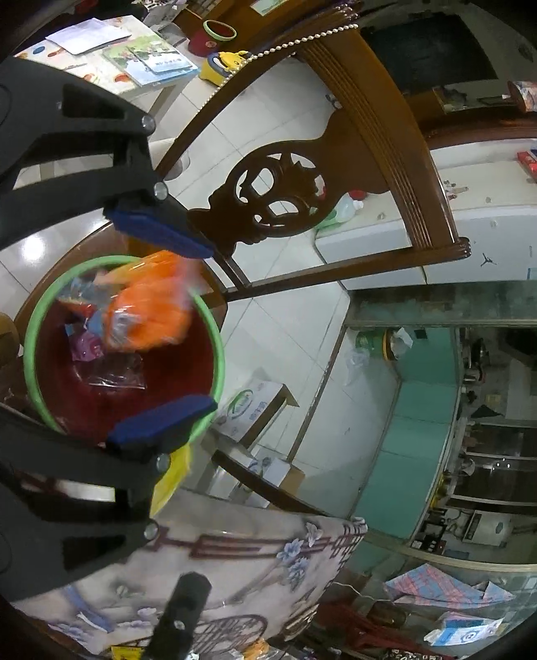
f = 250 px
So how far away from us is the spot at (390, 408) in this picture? 247cm
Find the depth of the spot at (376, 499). 197cm
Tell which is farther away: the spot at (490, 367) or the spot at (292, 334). The spot at (490, 367)
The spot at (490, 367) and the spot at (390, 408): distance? 148cm
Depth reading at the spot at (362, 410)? 199cm
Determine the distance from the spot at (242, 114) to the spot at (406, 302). 160cm
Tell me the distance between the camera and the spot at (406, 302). 153cm
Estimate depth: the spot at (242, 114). 111cm
